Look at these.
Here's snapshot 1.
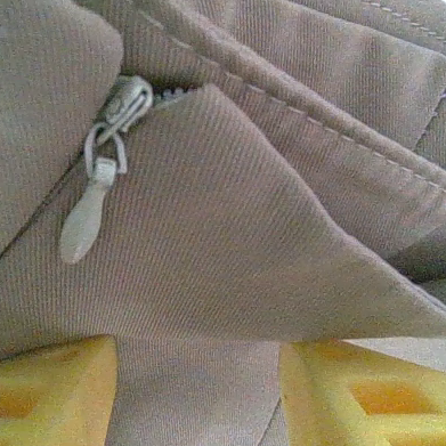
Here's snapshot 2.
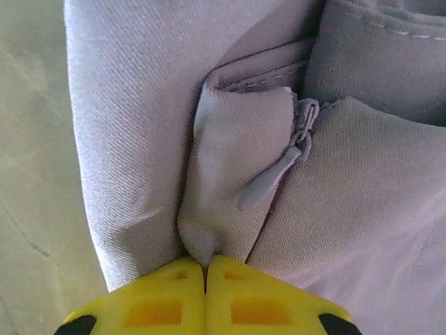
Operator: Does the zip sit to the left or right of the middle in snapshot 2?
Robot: Right
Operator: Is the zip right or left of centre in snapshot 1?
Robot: Left
